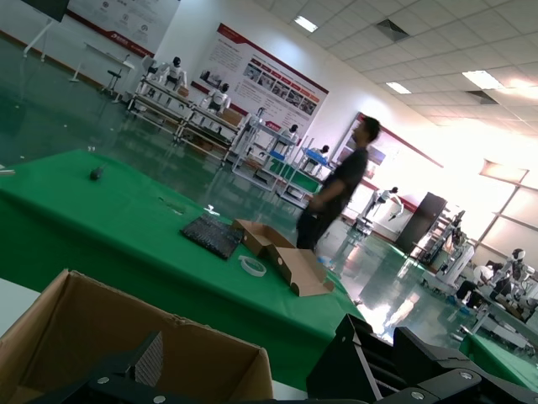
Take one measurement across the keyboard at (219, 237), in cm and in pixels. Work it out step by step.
Real size ≈ 17.7 cm
Edges: (191, 221), (236, 247)
Size in the image = √((236 - 191)² + (247 - 221)²) = 52 px
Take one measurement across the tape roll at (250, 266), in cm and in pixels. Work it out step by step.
Real size ≈ 9.7 cm
Edges: (238, 259), (265, 273)
Size in the image = √((265 - 238)² + (273 - 259)²) = 30 px
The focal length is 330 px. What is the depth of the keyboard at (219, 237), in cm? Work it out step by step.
Distance from the camera = focal length × real size / size in the image = 330 × 17.7 / 52 = 112.3 cm
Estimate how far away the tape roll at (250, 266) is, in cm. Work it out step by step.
Distance from the camera = focal length × real size / size in the image = 330 × 9.7 / 30 = 106.7 cm
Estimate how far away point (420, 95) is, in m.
7.207
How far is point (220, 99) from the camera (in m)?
6.848
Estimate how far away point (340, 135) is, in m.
8.003
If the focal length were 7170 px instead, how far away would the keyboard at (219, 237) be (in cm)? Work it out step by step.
Distance from the camera = focal length × real size / size in the image = 7170 × 17.7 / 52 = 2440.6 cm
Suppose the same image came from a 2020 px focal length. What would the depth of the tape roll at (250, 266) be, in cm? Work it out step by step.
Distance from the camera = focal length × real size / size in the image = 2020 × 9.7 / 30 = 653.1 cm
